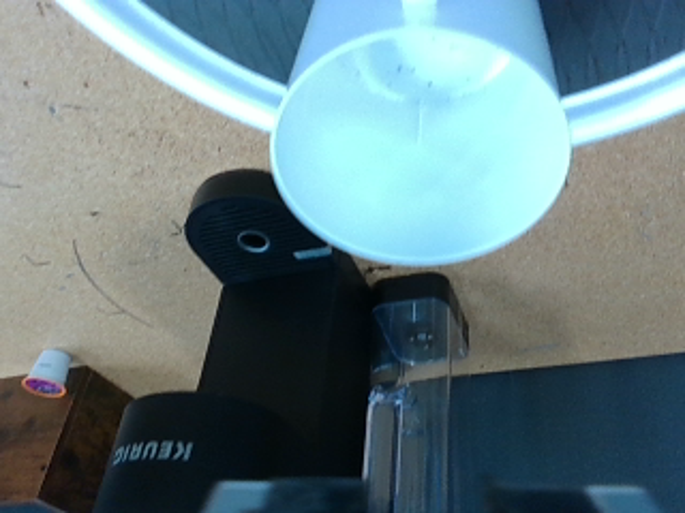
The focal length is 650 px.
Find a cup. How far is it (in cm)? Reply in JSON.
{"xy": [422, 140], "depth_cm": 21.6}
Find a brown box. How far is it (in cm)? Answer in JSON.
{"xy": [56, 441], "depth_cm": 78.6}
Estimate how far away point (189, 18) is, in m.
0.230
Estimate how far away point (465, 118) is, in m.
0.216
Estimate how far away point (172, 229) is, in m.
0.609
